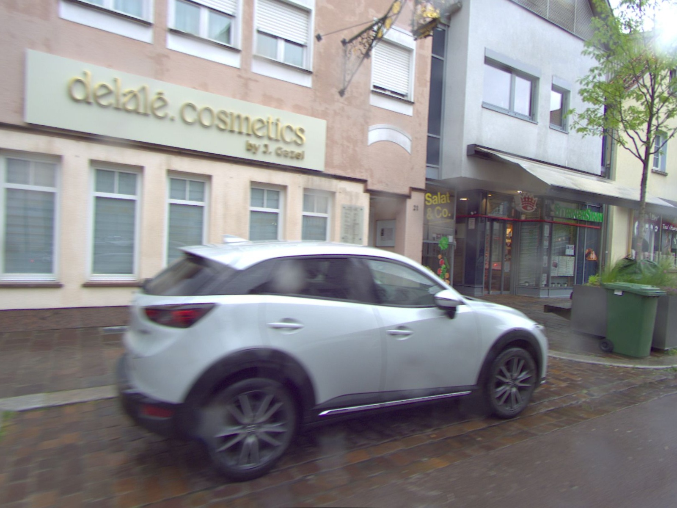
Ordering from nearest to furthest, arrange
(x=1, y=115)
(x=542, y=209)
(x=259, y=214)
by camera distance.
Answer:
(x=1, y=115) < (x=259, y=214) < (x=542, y=209)

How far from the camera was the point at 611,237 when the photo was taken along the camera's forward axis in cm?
1413

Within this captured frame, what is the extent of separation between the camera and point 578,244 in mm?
14263

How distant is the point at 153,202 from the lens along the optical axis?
6919 mm

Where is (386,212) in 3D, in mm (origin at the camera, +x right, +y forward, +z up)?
(1213, 10644, 1012)

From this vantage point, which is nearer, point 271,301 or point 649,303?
point 271,301

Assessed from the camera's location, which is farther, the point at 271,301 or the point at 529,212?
the point at 529,212

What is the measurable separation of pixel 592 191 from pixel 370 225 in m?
5.11

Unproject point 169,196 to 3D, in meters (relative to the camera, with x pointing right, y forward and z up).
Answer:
(-2.94, 7.21, 0.96)

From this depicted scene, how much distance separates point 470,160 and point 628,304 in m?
5.11

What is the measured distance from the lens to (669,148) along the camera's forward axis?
16.2 meters

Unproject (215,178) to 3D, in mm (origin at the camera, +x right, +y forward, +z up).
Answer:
(-2209, 7434, 1295)

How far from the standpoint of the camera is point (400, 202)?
10.0 meters

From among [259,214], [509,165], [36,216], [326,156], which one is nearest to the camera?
[36,216]

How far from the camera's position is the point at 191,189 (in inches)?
294

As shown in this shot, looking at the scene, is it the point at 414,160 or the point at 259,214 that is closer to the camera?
the point at 259,214

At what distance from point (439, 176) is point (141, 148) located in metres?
7.25

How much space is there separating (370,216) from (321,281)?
26.7ft

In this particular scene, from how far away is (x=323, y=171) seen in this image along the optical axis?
8.67 metres

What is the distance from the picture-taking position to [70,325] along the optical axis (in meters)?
6.33

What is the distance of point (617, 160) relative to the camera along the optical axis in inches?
558

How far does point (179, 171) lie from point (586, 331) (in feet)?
25.3

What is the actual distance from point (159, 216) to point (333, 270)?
16.2ft
